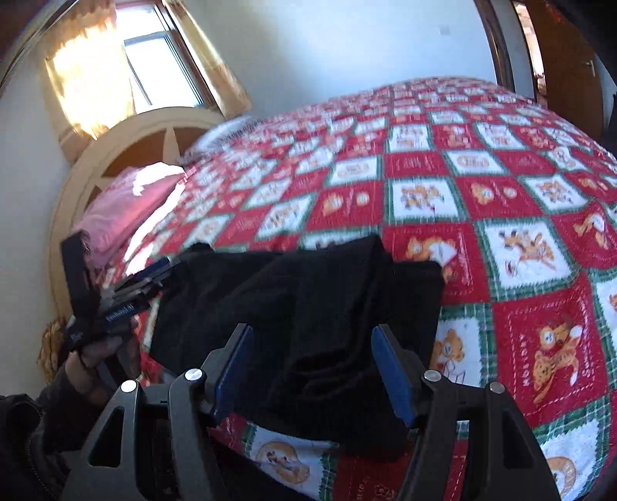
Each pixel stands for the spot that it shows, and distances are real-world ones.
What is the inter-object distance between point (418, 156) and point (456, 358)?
0.312 meters

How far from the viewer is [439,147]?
1.066 feet

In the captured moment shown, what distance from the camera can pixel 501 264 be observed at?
14.9 centimetres

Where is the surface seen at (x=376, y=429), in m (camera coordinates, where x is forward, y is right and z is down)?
(0.110, 0.038, 0.095)

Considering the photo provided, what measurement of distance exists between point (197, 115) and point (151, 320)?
1683mm

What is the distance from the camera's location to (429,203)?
23.6cm

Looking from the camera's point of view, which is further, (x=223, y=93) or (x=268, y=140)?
(x=223, y=93)

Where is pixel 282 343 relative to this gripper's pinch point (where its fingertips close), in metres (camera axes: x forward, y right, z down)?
(0.035, -0.022, 0.020)

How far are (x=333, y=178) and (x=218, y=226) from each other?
21.7 cm

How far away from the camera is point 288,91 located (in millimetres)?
1893

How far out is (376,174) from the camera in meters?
0.318

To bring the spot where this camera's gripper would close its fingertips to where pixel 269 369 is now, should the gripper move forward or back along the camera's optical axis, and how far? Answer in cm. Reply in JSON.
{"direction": "forward", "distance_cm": 2.6}

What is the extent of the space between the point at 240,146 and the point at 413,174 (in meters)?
0.907

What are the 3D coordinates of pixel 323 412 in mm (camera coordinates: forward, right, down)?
(123, 8, 89)

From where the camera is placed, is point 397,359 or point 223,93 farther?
point 223,93

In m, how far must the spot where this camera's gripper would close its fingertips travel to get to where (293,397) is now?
0.049

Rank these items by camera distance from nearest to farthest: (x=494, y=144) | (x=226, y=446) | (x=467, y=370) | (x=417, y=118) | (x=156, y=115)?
(x=467, y=370), (x=226, y=446), (x=494, y=144), (x=417, y=118), (x=156, y=115)

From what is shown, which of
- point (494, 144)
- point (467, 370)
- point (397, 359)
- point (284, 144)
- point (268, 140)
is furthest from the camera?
point (268, 140)

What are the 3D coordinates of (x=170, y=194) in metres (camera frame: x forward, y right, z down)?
(0.853, -0.599, -0.301)

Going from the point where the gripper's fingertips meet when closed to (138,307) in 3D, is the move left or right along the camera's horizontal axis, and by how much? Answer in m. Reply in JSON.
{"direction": "left", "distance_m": 0.159}

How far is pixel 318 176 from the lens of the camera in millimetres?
392

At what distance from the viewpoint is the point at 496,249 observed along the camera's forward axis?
0.160 metres

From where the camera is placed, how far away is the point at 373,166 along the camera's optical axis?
1.112 ft

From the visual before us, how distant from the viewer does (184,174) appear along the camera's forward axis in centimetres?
93.3

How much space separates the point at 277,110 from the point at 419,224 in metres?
2.471

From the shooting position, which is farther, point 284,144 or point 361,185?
point 284,144

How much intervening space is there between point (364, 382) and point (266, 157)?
2.074 feet
